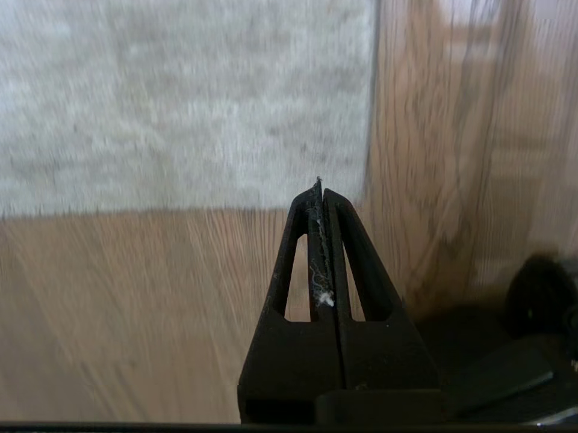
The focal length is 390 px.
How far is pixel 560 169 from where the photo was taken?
468mm

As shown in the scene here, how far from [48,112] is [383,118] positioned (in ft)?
1.25

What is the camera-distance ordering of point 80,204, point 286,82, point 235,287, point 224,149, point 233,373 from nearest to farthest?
point 286,82 → point 224,149 → point 80,204 → point 235,287 → point 233,373

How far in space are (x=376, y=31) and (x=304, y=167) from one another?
15.8 centimetres

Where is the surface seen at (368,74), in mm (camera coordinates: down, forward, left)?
(-149, 412, -83)

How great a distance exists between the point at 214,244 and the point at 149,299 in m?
0.15

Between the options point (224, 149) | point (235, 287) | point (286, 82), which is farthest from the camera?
point (235, 287)

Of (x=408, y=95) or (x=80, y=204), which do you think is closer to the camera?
(x=408, y=95)

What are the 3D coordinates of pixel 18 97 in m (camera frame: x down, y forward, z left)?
(-0.134, 0.432, 0.304)

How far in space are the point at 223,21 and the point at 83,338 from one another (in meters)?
0.53

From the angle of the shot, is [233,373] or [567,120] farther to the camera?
[233,373]

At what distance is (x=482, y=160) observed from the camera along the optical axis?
46.6cm

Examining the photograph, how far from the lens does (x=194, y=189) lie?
0.48 meters

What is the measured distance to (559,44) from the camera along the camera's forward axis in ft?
1.32

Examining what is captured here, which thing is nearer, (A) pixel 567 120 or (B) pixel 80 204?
(A) pixel 567 120

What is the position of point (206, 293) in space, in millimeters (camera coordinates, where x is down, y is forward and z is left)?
(113, 572, 122)

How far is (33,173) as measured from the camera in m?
0.48

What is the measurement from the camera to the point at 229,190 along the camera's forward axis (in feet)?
1.54

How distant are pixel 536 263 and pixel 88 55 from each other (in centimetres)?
59.6

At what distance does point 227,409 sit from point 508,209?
0.58 meters

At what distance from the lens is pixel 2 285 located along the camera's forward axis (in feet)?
1.90

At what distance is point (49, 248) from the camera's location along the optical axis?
0.54 meters

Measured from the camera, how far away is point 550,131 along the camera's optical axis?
446mm
